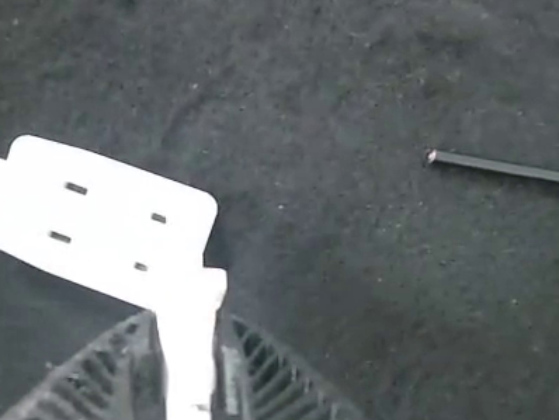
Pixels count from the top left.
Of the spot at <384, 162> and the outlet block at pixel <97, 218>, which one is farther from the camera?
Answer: the spot at <384, 162>
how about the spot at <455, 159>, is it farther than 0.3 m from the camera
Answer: no
